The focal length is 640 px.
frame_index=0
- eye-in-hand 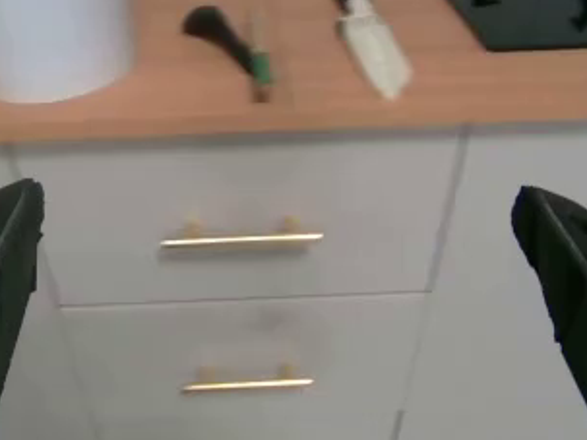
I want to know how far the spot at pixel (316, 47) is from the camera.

Approx. 599 millimetres.

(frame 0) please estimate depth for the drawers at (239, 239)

Approx. 594 millimetres.

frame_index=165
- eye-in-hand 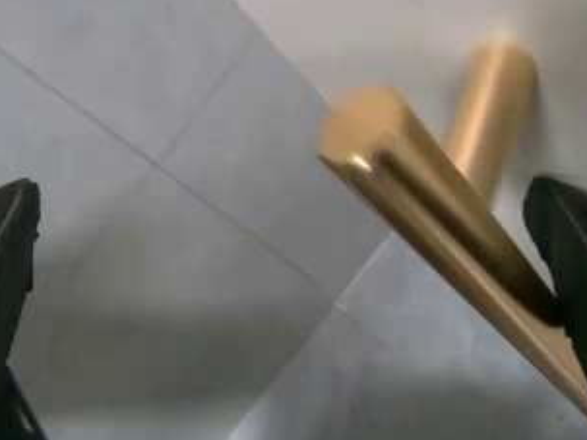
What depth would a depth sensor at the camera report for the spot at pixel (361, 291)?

Approx. 896 millimetres.

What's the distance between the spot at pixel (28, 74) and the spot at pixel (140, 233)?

Approx. 209 millimetres.

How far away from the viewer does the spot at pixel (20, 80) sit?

Approx. 533 millimetres.

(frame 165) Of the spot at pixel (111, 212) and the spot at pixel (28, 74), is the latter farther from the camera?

Nope.

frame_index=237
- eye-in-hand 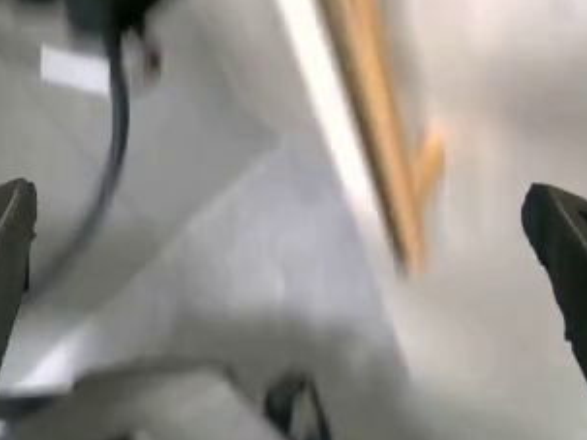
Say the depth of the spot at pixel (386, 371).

Approx. 770 millimetres.

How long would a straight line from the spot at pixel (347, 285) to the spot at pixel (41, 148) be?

Approx. 413 millimetres.

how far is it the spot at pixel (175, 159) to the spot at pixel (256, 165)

Approx. 145 millimetres.

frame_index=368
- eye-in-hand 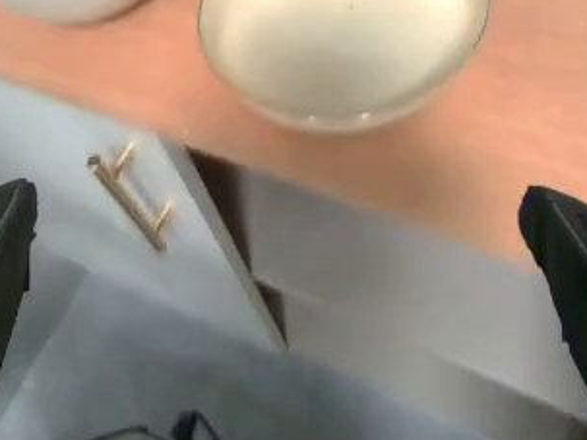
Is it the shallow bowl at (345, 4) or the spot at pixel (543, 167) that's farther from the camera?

The shallow bowl at (345, 4).

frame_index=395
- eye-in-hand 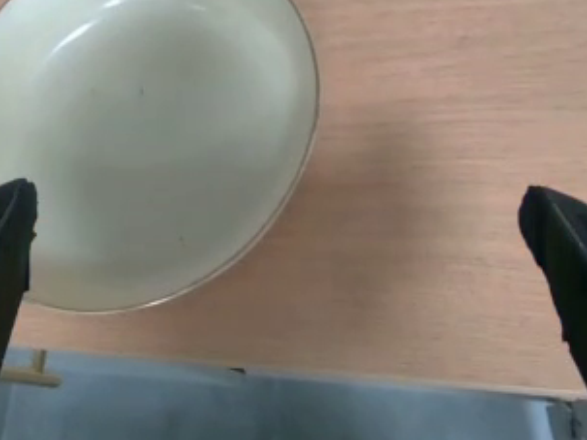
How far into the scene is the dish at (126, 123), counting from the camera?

Approx. 255 millimetres.

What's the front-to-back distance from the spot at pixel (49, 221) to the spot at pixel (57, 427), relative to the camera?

Approx. 758 millimetres.

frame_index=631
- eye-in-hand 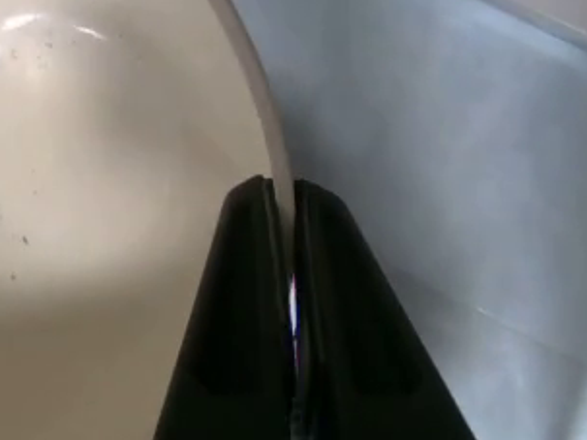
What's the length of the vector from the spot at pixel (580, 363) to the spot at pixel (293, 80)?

Approx. 398 millimetres.

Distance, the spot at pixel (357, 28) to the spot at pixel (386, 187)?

Approx. 157 millimetres.

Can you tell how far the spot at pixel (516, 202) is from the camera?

Approx. 637 millimetres.

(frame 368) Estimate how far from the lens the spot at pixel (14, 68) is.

Approx. 368 millimetres.

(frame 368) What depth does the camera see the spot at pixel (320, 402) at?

Approx. 1017 millimetres.

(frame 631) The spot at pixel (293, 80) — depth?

Approx. 635 millimetres.

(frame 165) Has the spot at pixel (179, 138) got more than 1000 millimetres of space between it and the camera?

Nope.

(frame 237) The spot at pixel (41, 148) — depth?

Approx. 706 millimetres.

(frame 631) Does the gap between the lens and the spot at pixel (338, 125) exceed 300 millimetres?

Yep.

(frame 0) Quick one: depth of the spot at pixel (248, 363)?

Approx. 749 millimetres.

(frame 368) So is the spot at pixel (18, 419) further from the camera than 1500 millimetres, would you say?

Nope.

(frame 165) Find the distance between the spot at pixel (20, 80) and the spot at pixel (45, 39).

Approx. 42 millimetres.

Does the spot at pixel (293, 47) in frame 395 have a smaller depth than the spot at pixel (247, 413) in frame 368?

Yep.

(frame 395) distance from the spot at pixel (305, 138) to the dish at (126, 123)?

Approx. 78 millimetres.

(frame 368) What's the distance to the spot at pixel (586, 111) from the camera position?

Approx. 312 millimetres.

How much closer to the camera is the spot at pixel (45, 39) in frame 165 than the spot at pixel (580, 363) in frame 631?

128 millimetres.

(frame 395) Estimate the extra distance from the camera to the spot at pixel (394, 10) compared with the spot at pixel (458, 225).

Approx. 35 millimetres.

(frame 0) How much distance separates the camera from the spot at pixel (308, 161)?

Approx. 554 millimetres.

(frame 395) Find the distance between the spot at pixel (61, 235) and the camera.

Approx. 241 millimetres.

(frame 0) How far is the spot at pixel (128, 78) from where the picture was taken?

Approx. 538 millimetres.

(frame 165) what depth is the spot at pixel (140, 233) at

Approx. 675 millimetres.

